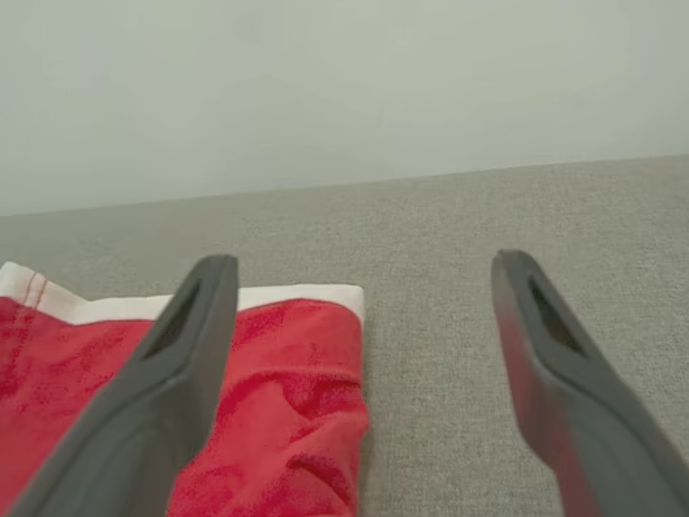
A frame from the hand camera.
(1) Depth check: which is nearer the camera, the surface at x=620, y=150 or the surface at x=69, y=297?
Solution: The surface at x=69, y=297
(2) Am I right that the surface at x=31, y=307 is closer to the camera than the surface at x=422, y=185, or not? Reply YES or NO.
Solution: YES
(3) How far off is the surface at x=469, y=253 from the surface at x=526, y=80?
Solution: About 291 millimeters
(4) Do you think the surface at x=469, y=253 or the surface at x=565, y=126 is closer to the camera?
Solution: The surface at x=469, y=253
